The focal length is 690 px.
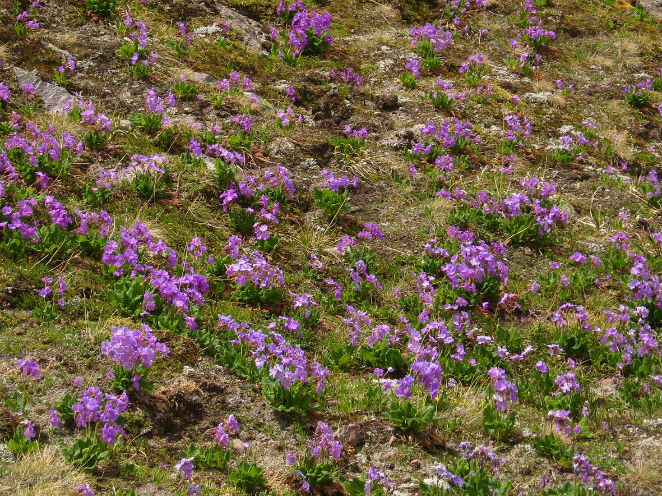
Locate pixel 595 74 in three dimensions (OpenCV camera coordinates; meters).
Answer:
(4.22, -2.76, 10.87)

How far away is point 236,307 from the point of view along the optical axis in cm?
610

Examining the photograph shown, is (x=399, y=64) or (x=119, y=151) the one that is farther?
(x=399, y=64)

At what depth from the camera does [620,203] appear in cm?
856

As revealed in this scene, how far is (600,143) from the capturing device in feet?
30.8

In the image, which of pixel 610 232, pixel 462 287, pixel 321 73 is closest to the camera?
pixel 462 287

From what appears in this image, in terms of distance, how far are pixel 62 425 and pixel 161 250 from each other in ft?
6.48

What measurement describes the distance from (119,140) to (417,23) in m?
5.79

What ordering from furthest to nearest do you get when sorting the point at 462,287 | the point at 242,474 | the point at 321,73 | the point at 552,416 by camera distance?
the point at 321,73 > the point at 462,287 > the point at 552,416 > the point at 242,474

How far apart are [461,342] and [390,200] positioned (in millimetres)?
2178

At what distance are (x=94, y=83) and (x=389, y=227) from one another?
12.8ft

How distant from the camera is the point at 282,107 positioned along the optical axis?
8.63m

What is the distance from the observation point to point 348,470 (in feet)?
16.3

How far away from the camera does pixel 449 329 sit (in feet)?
20.9

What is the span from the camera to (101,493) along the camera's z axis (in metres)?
4.25

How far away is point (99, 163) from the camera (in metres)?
7.15

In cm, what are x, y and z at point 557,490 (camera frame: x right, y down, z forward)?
(159, 169, 491)

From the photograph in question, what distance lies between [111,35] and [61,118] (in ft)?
6.75

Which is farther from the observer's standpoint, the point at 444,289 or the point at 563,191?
the point at 563,191

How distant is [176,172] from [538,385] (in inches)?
163

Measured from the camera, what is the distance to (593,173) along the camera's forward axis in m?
9.01

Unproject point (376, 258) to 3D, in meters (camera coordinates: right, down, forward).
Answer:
(0.47, 0.10, 7.15)
